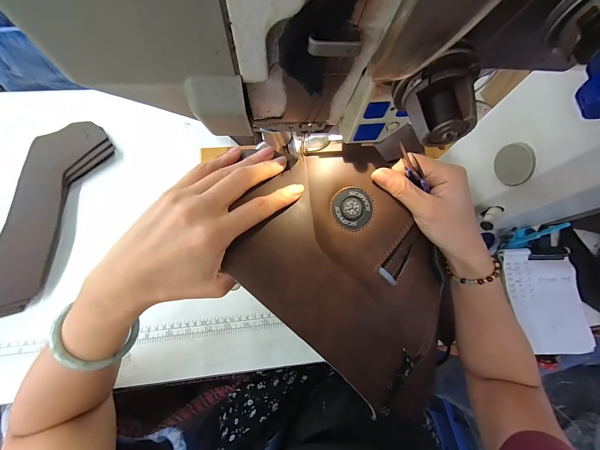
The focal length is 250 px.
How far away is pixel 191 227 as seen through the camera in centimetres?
16.2

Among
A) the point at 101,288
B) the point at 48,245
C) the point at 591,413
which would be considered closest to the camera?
the point at 101,288

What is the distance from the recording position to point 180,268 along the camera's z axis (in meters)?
0.17

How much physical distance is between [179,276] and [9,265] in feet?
1.15

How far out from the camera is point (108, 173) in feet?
1.43

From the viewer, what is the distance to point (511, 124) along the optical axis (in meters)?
0.29

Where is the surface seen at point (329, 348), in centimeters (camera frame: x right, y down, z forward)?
(2.2, 9.4, 19.3)

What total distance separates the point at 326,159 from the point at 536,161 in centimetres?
22.9

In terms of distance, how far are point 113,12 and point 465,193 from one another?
0.25 m

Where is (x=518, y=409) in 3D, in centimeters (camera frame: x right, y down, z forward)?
(22.3, 18.8, 25.8)

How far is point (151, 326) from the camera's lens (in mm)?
338

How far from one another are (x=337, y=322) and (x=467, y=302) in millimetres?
169

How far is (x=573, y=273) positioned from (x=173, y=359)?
22.38 inches

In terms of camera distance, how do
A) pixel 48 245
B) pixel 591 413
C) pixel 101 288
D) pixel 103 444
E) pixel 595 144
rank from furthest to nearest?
pixel 591 413
pixel 48 245
pixel 103 444
pixel 595 144
pixel 101 288

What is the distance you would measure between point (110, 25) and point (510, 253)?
1.649 ft

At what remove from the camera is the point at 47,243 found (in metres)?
0.36

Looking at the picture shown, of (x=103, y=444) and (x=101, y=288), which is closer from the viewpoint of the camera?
(x=101, y=288)

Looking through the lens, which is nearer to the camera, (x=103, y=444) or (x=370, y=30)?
(x=370, y=30)

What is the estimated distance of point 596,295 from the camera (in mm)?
364

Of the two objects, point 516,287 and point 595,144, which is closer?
point 595,144

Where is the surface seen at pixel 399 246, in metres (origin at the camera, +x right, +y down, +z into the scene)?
(0.094, 0.020, 0.239)

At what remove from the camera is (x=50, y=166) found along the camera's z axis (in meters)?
0.40

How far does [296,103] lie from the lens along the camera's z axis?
0.489ft
